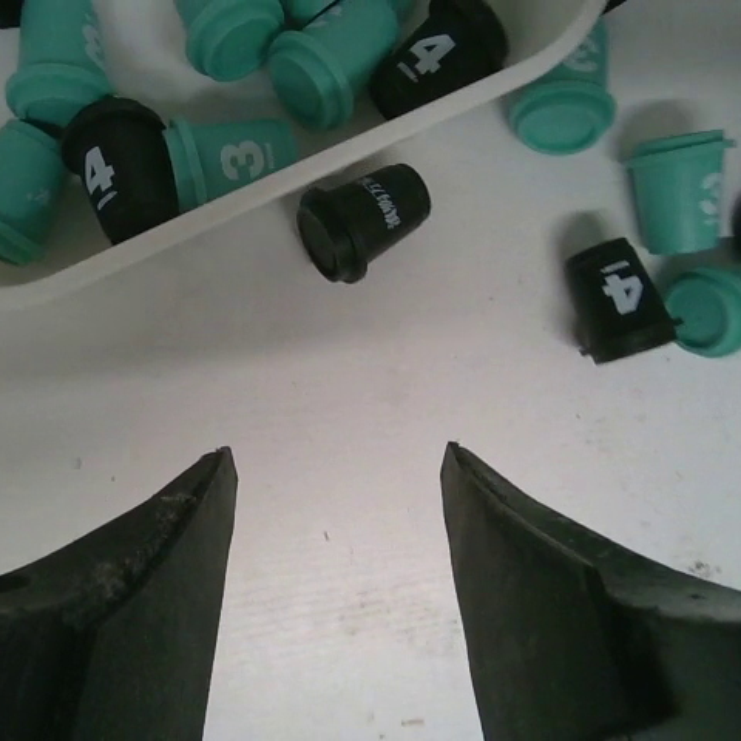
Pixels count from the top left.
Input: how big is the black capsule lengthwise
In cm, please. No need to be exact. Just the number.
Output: 5
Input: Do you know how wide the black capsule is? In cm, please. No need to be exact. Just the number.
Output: 3
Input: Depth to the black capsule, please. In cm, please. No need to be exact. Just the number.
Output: 21
